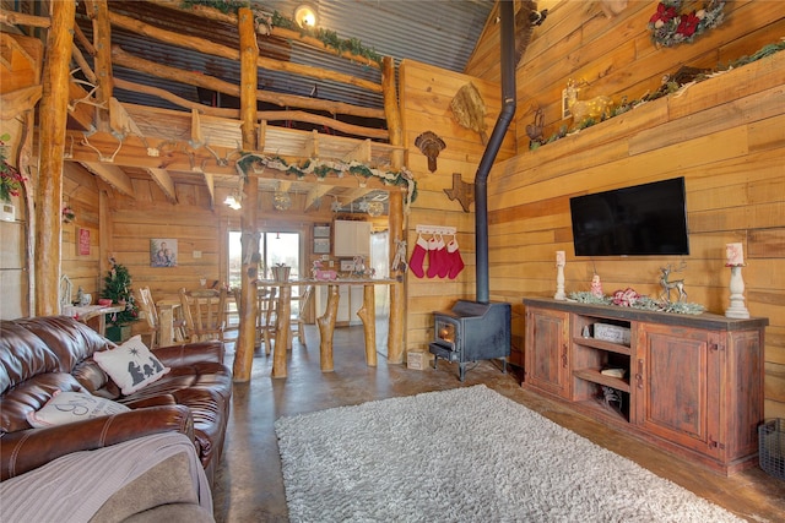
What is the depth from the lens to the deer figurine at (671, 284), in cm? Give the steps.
Edge pixels: (669, 264), (669, 301)
Actual size across the view ~ 29.6 cm
Size in pixels = 301 - 264 = 37 px
Focal length ~ 350 px
Distance = focal length * actual size / size in pixels = 350 * 29.6 / 37 = 280.0 cm
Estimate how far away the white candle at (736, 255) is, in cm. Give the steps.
Edge pixels: (735, 242), (735, 266)
Actual size across the view ~ 16.1 cm
Size in pixels = 266 - 242 = 24 px
Distance = focal length * actual size / size in pixels = 350 * 16.1 / 24 = 234.8 cm
